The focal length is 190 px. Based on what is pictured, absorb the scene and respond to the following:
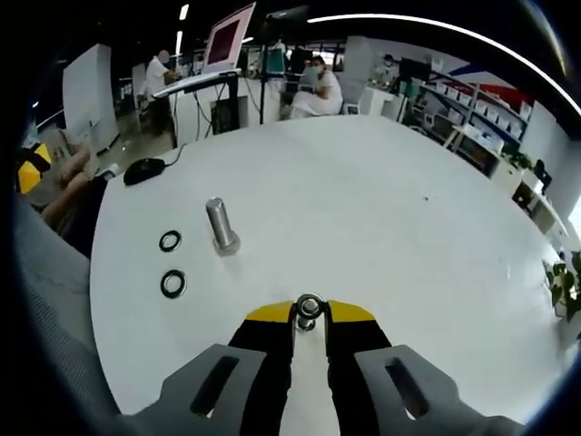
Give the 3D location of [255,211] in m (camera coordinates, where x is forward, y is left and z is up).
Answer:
(0.263, 0.066, 0.008)

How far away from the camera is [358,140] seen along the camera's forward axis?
0.506 meters

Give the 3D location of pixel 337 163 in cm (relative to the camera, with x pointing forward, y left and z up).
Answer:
(38.5, -7.2, 11.1)

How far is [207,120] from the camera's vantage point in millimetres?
1538

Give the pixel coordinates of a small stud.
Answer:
(309, 320)

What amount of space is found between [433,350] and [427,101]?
5384mm

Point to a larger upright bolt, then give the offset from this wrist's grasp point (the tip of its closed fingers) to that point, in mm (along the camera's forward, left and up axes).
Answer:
(221, 225), offset (55, 94, 46)

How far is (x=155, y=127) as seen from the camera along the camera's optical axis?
2306 mm

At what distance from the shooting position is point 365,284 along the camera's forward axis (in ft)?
0.640

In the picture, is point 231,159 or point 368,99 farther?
point 368,99

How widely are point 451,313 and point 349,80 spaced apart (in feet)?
8.371

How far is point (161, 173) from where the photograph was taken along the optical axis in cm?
32.0

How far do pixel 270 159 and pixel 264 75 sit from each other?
1556 mm

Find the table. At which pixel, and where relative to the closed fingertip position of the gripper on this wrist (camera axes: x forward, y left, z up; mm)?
[381,209], offset (163, -115, 67)

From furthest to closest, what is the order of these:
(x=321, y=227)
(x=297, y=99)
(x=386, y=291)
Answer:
(x=297, y=99)
(x=321, y=227)
(x=386, y=291)

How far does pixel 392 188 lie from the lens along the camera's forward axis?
34.0 centimetres

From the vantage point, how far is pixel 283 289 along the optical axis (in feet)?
0.609

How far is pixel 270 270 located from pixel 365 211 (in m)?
0.169

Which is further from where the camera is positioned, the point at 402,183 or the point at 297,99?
the point at 297,99

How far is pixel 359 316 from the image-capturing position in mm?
83
